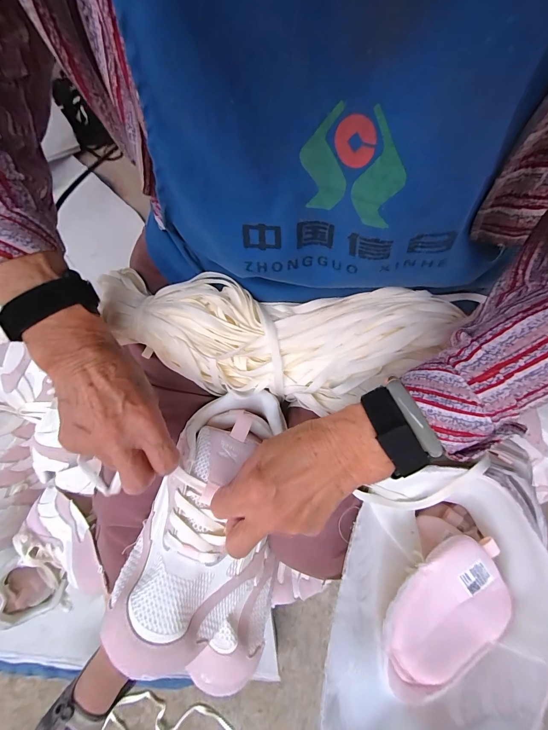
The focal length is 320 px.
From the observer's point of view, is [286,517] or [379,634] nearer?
[286,517]

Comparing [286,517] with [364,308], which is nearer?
[286,517]

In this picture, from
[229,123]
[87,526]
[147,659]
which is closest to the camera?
[229,123]

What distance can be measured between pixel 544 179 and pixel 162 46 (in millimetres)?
209

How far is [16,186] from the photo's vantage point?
0.222 m

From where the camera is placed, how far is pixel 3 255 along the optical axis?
21.3 centimetres

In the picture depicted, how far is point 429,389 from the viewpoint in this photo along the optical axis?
20.8 centimetres

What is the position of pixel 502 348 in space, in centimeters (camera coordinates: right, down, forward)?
(13.8, -1.0, 19.6)

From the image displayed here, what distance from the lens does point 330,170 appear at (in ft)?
0.645

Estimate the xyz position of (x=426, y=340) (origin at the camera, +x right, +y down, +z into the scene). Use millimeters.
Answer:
(137, -22, 289)

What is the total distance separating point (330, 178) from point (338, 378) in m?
0.167

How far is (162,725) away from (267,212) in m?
0.858

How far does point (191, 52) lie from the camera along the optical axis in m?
0.154

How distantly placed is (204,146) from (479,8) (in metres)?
0.140

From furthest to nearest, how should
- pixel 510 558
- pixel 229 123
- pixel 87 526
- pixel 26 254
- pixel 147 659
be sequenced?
pixel 87 526, pixel 510 558, pixel 147 659, pixel 26 254, pixel 229 123

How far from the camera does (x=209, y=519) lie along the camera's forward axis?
279mm

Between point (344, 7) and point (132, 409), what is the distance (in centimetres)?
24.2

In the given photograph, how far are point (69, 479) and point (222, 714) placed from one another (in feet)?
1.652

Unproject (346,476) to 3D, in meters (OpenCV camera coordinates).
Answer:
(0.052, 0.079, 0.231)

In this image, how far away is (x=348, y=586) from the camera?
0.812 feet

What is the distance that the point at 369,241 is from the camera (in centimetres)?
21.6

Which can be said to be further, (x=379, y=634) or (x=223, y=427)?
(x=223, y=427)

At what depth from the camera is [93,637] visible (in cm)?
60.2
